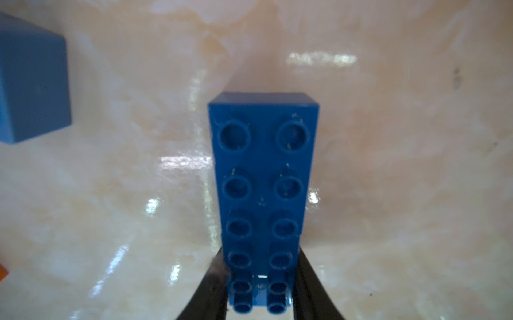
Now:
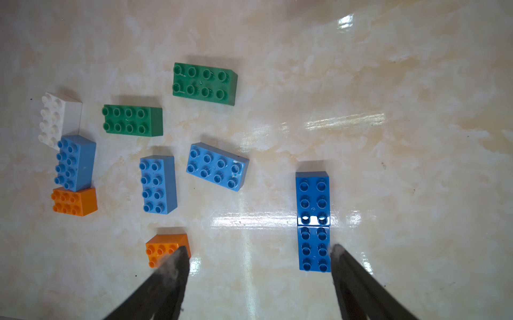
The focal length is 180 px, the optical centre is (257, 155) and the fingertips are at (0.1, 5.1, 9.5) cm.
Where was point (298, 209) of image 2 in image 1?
[218, 198]
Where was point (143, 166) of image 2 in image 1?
out of view
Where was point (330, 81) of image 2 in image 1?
out of view
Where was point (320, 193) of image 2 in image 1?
[286, 157]
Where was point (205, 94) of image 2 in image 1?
out of view
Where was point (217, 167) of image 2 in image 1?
out of view
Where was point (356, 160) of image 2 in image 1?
[394, 53]
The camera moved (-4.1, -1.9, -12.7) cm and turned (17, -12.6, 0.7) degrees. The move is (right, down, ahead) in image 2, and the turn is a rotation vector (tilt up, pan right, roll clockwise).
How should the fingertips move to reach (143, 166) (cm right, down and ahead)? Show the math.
Same point in image 1: out of view, so can't triangulate
Estimated depth ≈ 21.2 cm
Right of the camera = (x - centre x) · depth / focal length = (143 - 257) · 21.2 / 180 = -13.4 cm
Down from the camera = (y - centre y) · depth / focal length = (166 - 155) · 21.2 / 180 = 1.3 cm
From the fingertips = (right, down, depth) - fingertips = (-13.4, 1.3, 21.2) - (0.1, 5.1, 9.5) = (-13.5, -3.8, 11.7) cm
Between the fingers? no
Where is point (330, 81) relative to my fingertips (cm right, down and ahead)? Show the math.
Same point in image 1: out of view, so can't triangulate
Estimated depth ≈ 18.0 cm
Right of the camera ≈ 7.3 cm
Down from the camera ≈ -6.9 cm
From the fingertips = (right, down, depth) - fingertips = (7.3, -6.9, 18.0) - (0.1, 5.1, 9.5) = (7.2, -12.0, 8.5) cm
Between the fingers? no
